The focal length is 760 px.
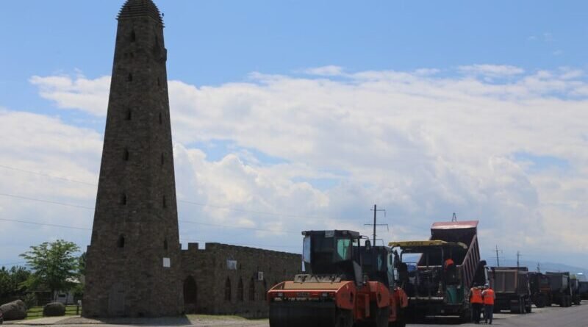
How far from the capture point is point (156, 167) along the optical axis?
41.5 metres

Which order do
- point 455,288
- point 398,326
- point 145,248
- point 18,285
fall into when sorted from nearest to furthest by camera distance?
1. point 398,326
2. point 455,288
3. point 145,248
4. point 18,285

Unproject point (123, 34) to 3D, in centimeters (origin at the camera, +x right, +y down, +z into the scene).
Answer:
(-949, -714, 4225)

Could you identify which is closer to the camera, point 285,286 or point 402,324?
point 285,286

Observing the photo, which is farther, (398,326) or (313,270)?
(398,326)

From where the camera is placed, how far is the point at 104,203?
134 ft

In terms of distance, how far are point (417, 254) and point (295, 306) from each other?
48.3ft

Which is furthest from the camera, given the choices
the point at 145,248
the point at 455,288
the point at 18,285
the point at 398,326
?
the point at 18,285

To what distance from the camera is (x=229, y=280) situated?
156 ft

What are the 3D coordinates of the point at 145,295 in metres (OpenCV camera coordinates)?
(-7.84, 6.96, 40.06)

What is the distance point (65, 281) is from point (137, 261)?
23557mm

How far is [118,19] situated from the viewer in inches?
1677

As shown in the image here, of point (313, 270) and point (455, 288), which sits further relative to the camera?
point (455, 288)

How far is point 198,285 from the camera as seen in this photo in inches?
1796

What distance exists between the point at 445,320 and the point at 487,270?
5281 millimetres

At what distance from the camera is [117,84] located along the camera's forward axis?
137 ft

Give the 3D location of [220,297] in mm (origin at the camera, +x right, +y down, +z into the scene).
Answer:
(-4456, 8114, 45906)

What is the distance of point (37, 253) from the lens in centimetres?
6025

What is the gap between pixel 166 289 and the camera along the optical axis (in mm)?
41594

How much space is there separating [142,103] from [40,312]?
15.6m

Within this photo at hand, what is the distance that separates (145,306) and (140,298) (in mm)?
487

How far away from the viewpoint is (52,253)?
197 ft

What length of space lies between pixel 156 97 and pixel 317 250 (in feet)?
74.0
